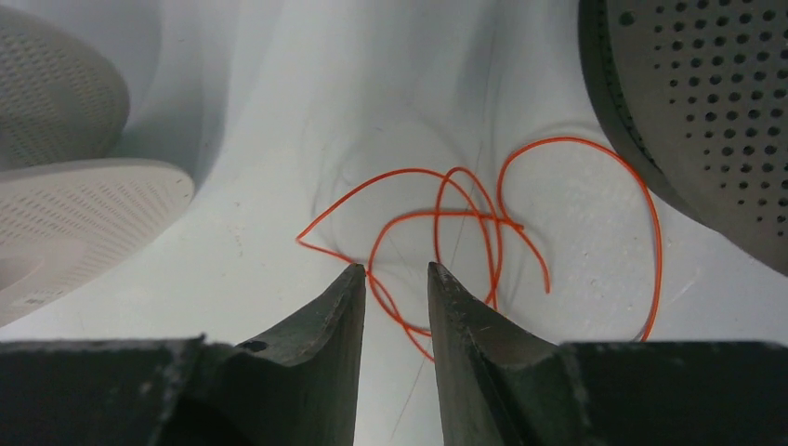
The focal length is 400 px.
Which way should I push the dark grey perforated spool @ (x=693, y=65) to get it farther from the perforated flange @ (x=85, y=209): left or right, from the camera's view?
right
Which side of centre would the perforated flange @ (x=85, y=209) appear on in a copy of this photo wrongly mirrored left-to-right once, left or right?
right
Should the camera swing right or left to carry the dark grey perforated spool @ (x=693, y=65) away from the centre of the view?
left
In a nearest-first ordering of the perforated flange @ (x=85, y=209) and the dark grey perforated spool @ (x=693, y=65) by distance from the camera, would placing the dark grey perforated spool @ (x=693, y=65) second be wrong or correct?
wrong
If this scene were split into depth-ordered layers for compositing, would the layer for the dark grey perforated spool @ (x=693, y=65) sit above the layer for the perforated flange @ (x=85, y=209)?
yes
